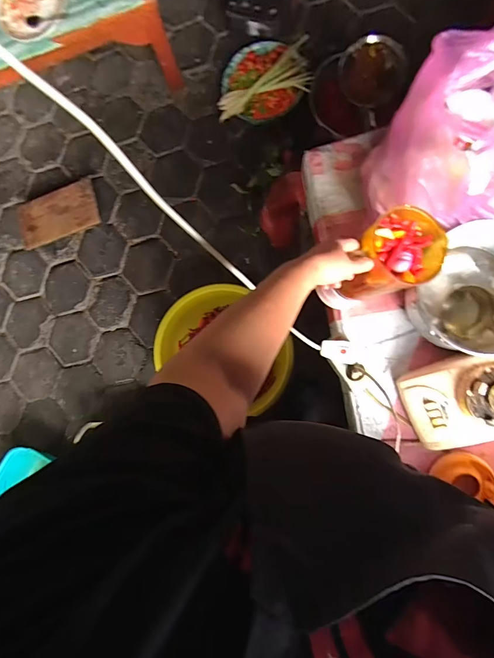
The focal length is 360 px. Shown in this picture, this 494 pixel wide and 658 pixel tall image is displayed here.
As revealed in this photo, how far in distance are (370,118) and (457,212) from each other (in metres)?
0.790

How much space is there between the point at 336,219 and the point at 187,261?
2.345 ft

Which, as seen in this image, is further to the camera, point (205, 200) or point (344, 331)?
point (205, 200)

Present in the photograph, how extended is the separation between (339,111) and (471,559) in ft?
4.512

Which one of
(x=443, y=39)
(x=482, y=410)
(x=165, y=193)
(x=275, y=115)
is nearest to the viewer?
(x=443, y=39)

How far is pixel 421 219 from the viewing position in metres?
0.535

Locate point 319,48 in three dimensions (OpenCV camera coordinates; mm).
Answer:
(270, -1051, 1389)

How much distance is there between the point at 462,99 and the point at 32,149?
148.4 centimetres

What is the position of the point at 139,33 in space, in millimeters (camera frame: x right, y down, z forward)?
(-342, -930, 1149)

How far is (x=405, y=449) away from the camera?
2.391 feet

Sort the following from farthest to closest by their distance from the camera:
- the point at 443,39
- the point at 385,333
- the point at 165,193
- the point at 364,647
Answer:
the point at 165,193
the point at 385,333
the point at 443,39
the point at 364,647

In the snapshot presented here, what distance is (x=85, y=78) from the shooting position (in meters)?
1.463

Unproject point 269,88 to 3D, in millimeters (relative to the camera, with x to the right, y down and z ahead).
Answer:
(76, -824, 1262)

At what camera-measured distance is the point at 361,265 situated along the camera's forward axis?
0.505 m

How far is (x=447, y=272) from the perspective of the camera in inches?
28.13

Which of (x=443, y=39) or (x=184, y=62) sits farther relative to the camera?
(x=184, y=62)

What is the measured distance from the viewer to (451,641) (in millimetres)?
149

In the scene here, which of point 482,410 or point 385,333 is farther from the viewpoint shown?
point 385,333

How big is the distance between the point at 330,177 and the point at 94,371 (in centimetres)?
107.4

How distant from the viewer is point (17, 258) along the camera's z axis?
4.570ft

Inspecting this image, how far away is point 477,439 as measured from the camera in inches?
24.29

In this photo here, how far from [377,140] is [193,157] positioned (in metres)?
0.829

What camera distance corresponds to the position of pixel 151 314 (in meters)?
1.336
